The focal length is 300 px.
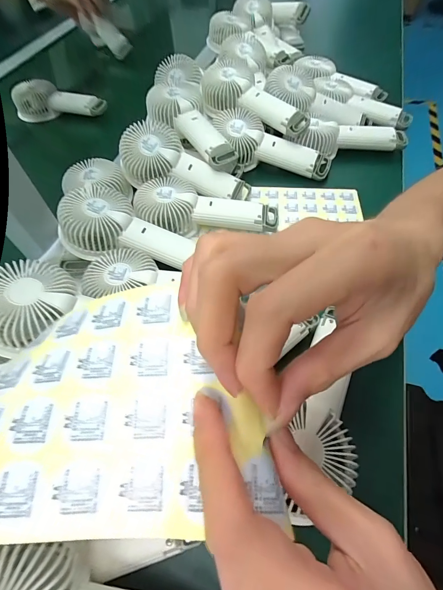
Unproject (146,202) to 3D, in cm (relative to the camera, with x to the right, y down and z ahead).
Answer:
(-9.1, -11.3, 36.7)

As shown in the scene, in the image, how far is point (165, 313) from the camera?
0.154 meters

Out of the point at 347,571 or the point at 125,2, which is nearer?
the point at 347,571

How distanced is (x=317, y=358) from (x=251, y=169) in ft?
1.301

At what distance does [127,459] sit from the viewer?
12.6 cm

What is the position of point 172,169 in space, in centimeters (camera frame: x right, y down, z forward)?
(-6.4, -16.3, 39.3)

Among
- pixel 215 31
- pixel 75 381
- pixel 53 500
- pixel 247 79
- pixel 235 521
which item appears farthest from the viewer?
pixel 215 31

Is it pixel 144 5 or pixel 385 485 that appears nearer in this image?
pixel 385 485

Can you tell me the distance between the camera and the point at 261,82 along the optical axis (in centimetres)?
50.9

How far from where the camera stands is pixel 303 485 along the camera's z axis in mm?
125

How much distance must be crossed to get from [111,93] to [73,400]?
958 mm

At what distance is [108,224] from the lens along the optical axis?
332 millimetres

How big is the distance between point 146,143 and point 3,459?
14.52 inches

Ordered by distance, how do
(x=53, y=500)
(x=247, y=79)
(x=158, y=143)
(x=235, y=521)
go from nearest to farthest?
(x=235, y=521) < (x=53, y=500) < (x=158, y=143) < (x=247, y=79)

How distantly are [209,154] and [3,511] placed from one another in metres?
0.391

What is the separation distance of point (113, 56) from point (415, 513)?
984mm

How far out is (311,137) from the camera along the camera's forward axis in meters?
0.464

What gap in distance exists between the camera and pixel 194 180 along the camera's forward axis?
397mm

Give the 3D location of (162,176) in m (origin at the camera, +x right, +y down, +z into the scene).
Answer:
(-0.078, -0.156, 0.395)

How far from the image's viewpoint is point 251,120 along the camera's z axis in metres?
0.436

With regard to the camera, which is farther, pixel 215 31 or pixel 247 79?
pixel 215 31

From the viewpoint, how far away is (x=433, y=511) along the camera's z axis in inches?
11.18

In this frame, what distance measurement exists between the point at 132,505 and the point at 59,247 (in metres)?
0.315
